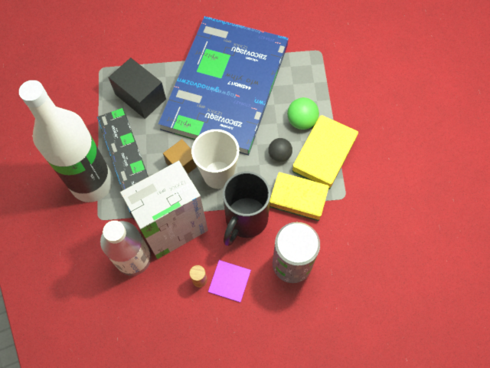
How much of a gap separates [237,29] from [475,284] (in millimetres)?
626

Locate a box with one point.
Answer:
(122,149)

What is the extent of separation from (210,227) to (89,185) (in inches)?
8.28

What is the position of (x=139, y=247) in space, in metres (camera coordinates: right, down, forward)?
(-0.159, 0.095, 0.860)

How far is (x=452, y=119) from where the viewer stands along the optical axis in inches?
41.21

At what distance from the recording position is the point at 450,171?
1.007 meters

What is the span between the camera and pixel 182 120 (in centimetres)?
102.3

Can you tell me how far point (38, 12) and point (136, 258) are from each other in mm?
590

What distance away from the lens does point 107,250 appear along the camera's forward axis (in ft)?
2.756

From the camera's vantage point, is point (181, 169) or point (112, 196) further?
point (112, 196)

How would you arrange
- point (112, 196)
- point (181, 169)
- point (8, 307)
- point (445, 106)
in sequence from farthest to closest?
point (445, 106) > point (112, 196) > point (8, 307) > point (181, 169)

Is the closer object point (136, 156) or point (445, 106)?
point (136, 156)

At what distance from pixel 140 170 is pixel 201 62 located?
248mm

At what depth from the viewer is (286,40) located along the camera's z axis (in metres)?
1.088

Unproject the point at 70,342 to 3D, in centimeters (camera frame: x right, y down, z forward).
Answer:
(-27.5, 24.9, 90.0)

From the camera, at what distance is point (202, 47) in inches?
42.64

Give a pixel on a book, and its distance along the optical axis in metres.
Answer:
(224, 82), 1.053 metres

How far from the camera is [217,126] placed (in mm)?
1018

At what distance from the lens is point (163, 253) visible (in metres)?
0.940
